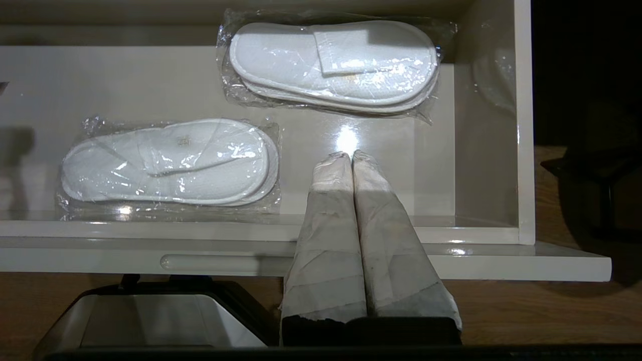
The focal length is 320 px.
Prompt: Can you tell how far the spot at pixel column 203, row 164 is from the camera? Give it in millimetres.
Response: 426mm.

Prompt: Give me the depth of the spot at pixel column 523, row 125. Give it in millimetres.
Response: 285mm.

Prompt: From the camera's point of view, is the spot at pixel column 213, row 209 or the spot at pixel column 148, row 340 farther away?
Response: The spot at pixel column 148, row 340.

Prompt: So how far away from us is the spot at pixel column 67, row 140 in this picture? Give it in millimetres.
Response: 437mm.

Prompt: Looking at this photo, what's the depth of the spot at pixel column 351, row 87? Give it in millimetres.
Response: 406mm.

